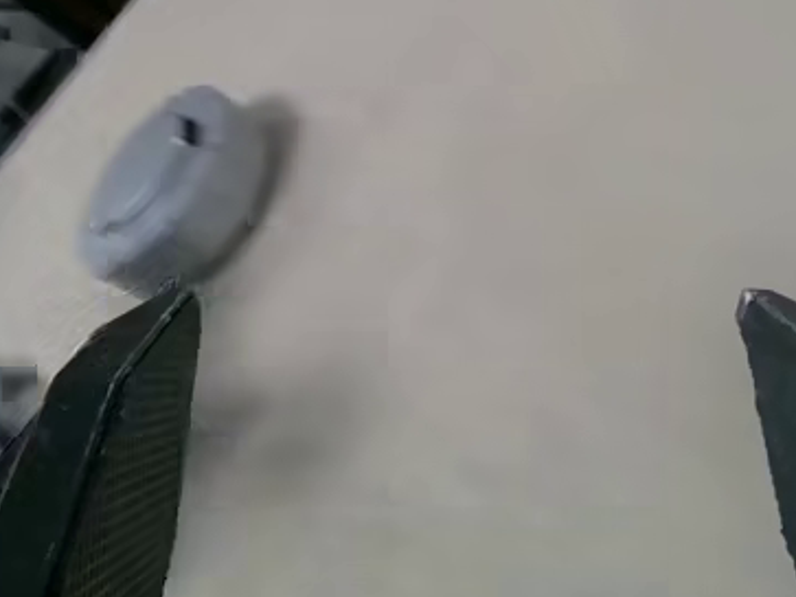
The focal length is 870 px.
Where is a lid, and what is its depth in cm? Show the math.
Location: (176, 185)
Edge pixels: (132, 292), (229, 98)
Span in the image = sqrt((229 - 132)**2 + (292 - 98)**2) = 217 px
Physical span ~ 8.7 cm
Distance from the camera = focal length * physical span / span in the image = 870 * 8.7 / 217 = 34.9 cm
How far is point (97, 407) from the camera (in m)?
0.08
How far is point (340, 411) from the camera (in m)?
0.24
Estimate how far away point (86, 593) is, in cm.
6.6
